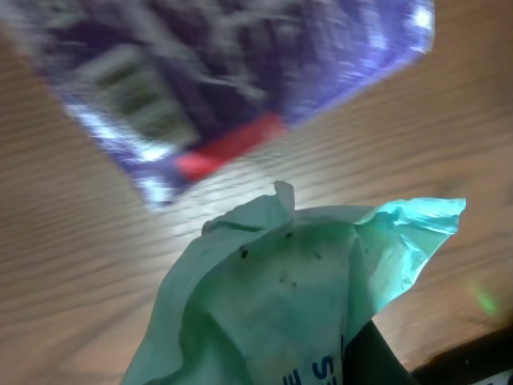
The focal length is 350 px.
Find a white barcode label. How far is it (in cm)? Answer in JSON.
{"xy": [131, 91], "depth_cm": 15.2}
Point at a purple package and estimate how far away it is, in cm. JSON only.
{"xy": [186, 78], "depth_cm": 15.5}
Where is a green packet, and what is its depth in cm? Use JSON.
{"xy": [286, 276], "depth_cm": 7.1}
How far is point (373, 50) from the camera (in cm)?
17.1
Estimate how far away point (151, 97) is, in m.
0.155
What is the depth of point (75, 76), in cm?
14.3
